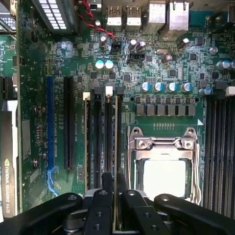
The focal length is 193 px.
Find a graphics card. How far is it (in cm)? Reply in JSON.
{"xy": [8, 162], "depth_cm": 12.5}
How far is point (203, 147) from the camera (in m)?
0.20
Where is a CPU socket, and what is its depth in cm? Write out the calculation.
Position in the image: (165, 169)
Opposite edges: (128, 165), (199, 165)
Apparent size = 199 - 128 = 71 px
Physical size ~ 7.2 cm
Depth = focal length * physical size / apparent size = 193 * 7.2 / 71 = 19.6 cm
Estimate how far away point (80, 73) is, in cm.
19.2
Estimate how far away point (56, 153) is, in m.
0.20
